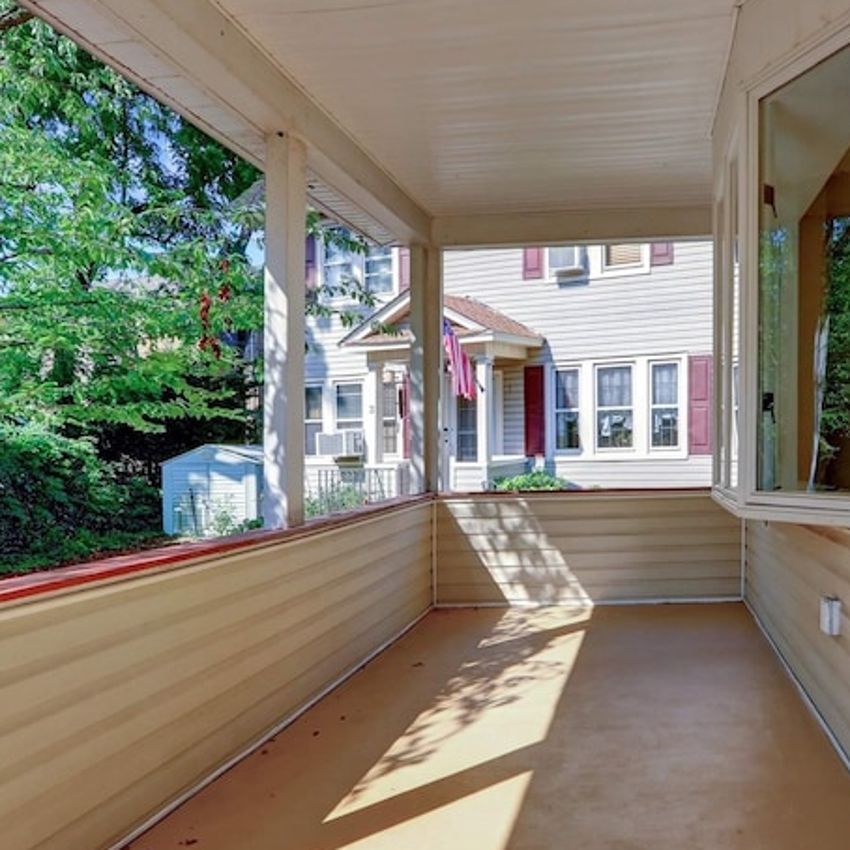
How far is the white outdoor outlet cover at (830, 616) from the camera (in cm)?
322.2
